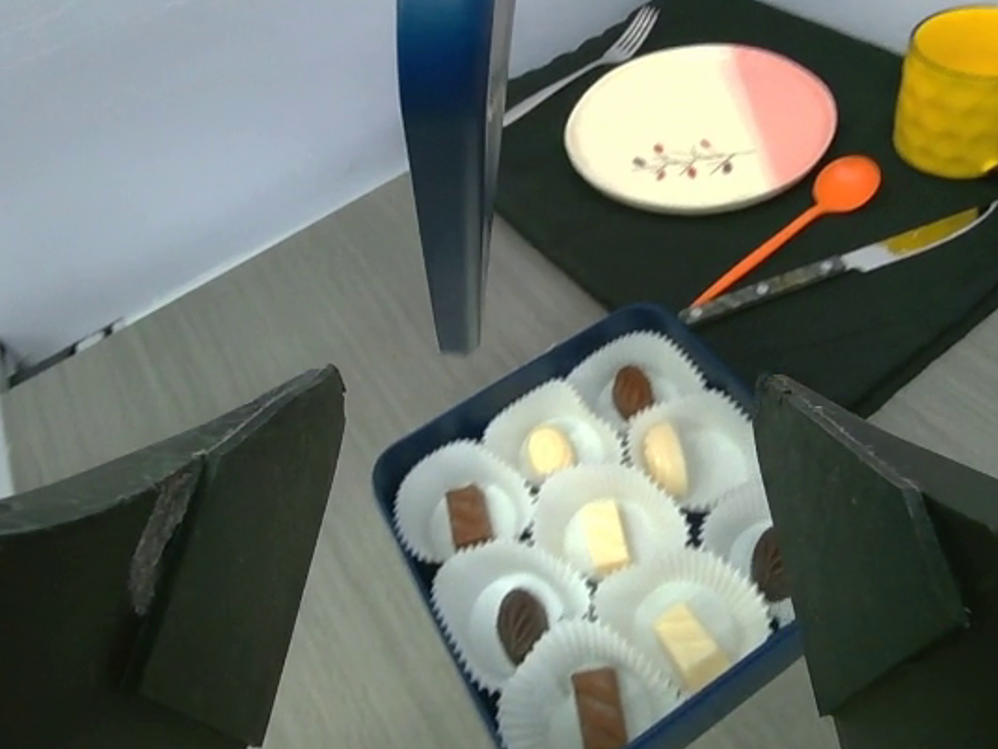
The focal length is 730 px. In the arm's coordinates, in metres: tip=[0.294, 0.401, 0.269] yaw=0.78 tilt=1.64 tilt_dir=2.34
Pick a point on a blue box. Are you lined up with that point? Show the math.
Blue box: pixel (704, 708)
Going straight down, the gripper lands at: (633, 715)
Offset right in the image: about 0.030 m
Offset up in the image: about -0.005 m
Image right, in the arm's axes = (cos(yaw), sin(yaw)) = (cos(0.78), sin(0.78)) = (0.711, 0.703)
Image up, in the arm's axes = (-sin(yaw), cos(yaw)) = (-0.703, 0.711)
Move = offset right * image right + offset up * image up = 0.030 * (0.711, 0.703) + (-0.005) * (-0.703, 0.711) = (0.025, 0.018) m
Goal = tip + move = (0.294, 0.401) + (0.025, 0.018) = (0.319, 0.419) m
Distance to move = sqrt(0.025^2 + 0.018^2) = 0.031 m
Lined up (within 0.02 m)? 0.031 >= 0.02, so no
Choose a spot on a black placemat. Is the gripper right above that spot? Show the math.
Black placemat: pixel (853, 336)
Going straight down, the gripper lands at: (633, 715)
Offset right in the image: about 0.143 m
Offset up in the image: about 0.195 m
Image right, in the arm's axes = (cos(yaw), sin(yaw)) = (cos(0.78), sin(0.78)) = (0.711, 0.703)
Image up, in the arm's axes = (-sin(yaw), cos(yaw)) = (-0.703, 0.711)
Move = offset right * image right + offset up * image up = 0.143 * (0.711, 0.703) + 0.195 * (-0.703, 0.711) = (-0.035, 0.239) m
Goal = tip + move = (0.294, 0.401) + (-0.035, 0.239) = (0.259, 0.640) m
Distance to move = sqrt((-0.035)^2 + 0.239^2) = 0.242 m
Lined up (within 0.02 m)? 0.242 >= 0.02, so no
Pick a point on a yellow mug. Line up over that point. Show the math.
Yellow mug: pixel (976, 112)
Going straight down, the gripper lands at: (633, 715)
Offset right in the image: about 0.245 m
Offset up in the image: about 0.317 m
Image right, in the arm's axes = (cos(yaw), sin(yaw)) = (cos(0.78), sin(0.78)) = (0.711, 0.703)
Image up, in the arm's axes = (-sin(yaw), cos(yaw)) = (-0.703, 0.711)
Move = offset right * image right + offset up * image up = 0.245 * (0.711, 0.703) + 0.317 * (-0.703, 0.711) = (-0.049, 0.398) m
Goal = tip + move = (0.294, 0.401) + (-0.049, 0.398) = (0.245, 0.799) m
Distance to move = sqrt((-0.049)^2 + 0.398^2) = 0.401 m
Lined up before the move (within 0.02 m)? 0.401 >= 0.02, so no
